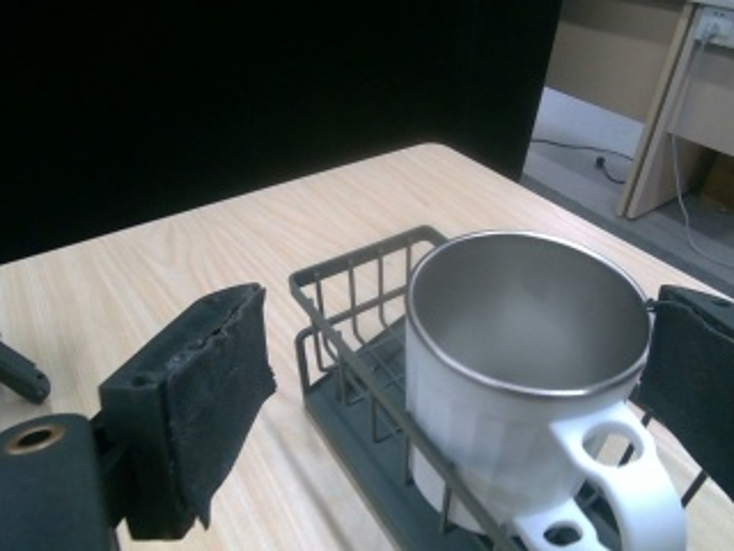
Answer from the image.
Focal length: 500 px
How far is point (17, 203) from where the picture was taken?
The depth is 79.2 cm.
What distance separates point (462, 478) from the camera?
Maybe 17.9 cm.
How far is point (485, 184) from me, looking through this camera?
It's roughly 54.3 cm from the lens.
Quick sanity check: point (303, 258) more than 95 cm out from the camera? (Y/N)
N.
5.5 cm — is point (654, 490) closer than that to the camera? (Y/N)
N.
